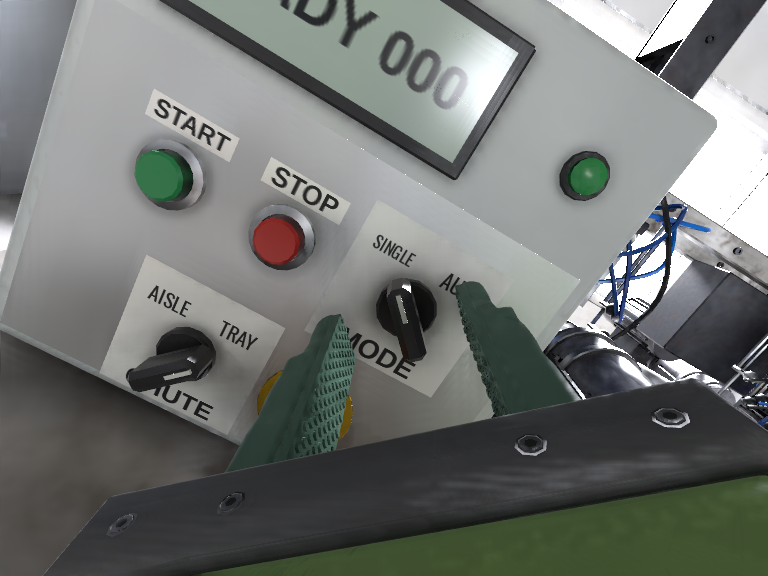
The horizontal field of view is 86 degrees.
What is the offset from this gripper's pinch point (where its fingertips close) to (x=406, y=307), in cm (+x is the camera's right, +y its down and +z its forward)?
(0.1, -0.8, -0.8)

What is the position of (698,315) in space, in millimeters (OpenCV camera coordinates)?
(479, 42, 623)

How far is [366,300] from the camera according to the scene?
0.683 ft

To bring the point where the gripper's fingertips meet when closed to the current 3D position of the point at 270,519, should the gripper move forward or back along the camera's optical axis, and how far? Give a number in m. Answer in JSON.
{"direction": "back", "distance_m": 0.121}

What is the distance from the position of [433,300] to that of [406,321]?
0.03 meters

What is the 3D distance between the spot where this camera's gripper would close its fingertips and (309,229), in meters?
0.06

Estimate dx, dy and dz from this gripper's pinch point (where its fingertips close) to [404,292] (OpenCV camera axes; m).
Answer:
(0.000, -0.014, -0.008)

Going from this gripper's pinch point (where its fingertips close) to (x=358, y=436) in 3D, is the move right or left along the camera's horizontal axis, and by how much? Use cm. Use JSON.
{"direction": "left", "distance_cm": 2.3}

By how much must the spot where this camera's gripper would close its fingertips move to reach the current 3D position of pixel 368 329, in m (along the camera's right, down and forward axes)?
(-0.017, 0.006, 0.028)

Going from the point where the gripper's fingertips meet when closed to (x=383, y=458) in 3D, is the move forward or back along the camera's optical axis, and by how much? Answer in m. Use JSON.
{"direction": "back", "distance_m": 0.115}

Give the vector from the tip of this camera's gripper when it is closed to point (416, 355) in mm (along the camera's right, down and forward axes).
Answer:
(6, 14, -1)

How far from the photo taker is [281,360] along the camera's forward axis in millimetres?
221

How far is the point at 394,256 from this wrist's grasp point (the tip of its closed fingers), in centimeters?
3.5

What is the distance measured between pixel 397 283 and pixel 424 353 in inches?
1.34

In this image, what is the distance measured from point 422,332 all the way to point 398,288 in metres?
0.03

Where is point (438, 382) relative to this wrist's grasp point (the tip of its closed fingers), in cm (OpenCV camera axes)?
(2.1, 3.5, 3.6)

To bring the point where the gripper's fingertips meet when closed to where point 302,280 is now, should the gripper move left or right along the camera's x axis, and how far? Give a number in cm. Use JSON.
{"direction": "left", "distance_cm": 5.0}

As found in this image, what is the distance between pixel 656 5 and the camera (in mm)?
2123

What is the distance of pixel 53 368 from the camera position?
0.778 ft

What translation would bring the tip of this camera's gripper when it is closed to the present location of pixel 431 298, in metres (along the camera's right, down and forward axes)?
(0.014, -0.011, 0.014)
